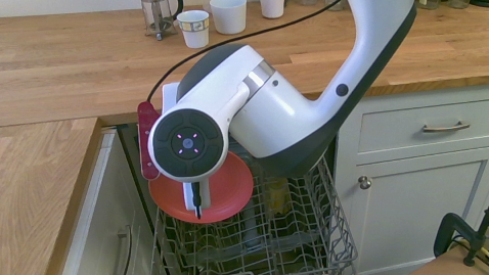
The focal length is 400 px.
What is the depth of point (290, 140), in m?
0.455
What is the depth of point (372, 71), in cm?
43.4
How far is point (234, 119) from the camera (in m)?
0.454
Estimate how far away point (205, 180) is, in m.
0.574
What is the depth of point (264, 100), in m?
0.448
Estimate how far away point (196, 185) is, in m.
0.554
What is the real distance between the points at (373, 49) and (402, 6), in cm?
5.0
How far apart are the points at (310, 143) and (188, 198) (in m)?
0.214
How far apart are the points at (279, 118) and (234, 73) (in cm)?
7.0
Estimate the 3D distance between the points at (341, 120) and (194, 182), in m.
0.228
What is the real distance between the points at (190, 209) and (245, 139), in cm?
17.3
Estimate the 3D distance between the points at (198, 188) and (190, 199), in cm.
2.2
